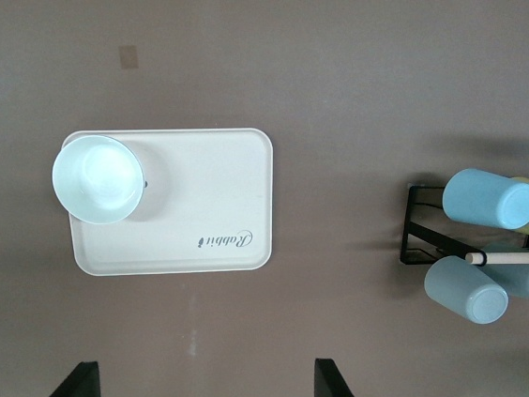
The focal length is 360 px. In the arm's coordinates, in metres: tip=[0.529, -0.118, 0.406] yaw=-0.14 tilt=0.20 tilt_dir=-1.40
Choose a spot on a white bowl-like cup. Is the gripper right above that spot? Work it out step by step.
White bowl-like cup: pixel (98, 182)
Where the gripper would land: (207, 196)
Gap right in the image ≈ -0.156 m
Gap up in the image ≈ 0.030 m
Image right, in the arm's axes = (cos(yaw), sin(yaw)) = (cos(-0.14), sin(-0.14)) = (0.990, -0.140)
Image up, in the arm's axes = (-sin(yaw), cos(yaw)) = (0.140, 0.990)
Move = gap right * image right + gap up * image up = -0.156 * (0.990, -0.140) + 0.030 * (0.140, 0.990) = (-0.150, 0.052) m
New position = tip + move = (0.529, -0.118) + (-0.150, 0.052) = (0.379, -0.066) m
Length of the move = sqrt((-0.150)^2 + 0.052^2) = 0.159 m
Lined up (within 0.02 m)? 0.159 >= 0.02, so no
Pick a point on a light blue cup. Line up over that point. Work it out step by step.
Light blue cup: pixel (479, 197)
Where the gripper would land: (207, 196)
Gap right in the image ≈ 0.341 m
Gap up in the image ≈ 0.013 m
Image right, in the arm's axes = (cos(yaw), sin(yaw)) = (cos(-0.14), sin(-0.14)) = (0.990, -0.140)
Image up, in the arm's axes = (-sin(yaw), cos(yaw)) = (0.140, 0.990)
Move = gap right * image right + gap up * image up = 0.341 * (0.990, -0.140) + 0.013 * (0.140, 0.990) = (0.339, -0.035) m
New position = tip + move = (0.529, -0.118) + (0.339, -0.035) = (0.868, -0.153) m
Length of the move = sqrt(0.339^2 + (-0.035)^2) = 0.341 m
Lined up before the move (within 0.02 m)? 0.341 >= 0.02, so no
